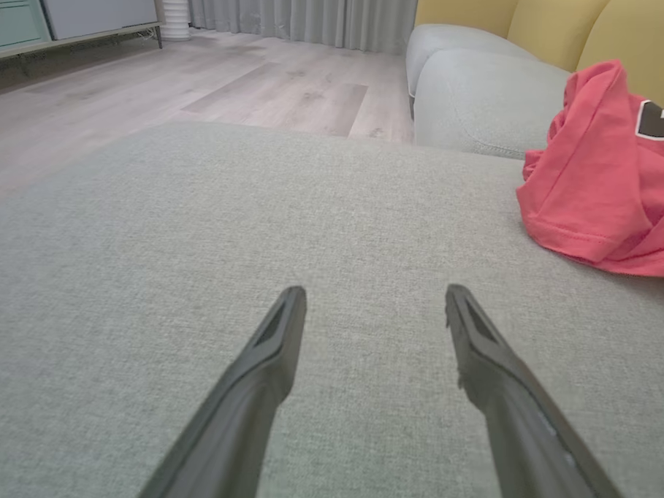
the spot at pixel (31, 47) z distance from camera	173.1 centimetres
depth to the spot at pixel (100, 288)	21.1 centimetres
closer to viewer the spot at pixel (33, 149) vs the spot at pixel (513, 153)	the spot at pixel (513, 153)
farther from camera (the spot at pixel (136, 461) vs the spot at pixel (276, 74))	the spot at pixel (276, 74)
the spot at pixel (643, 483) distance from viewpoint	12.8 centimetres
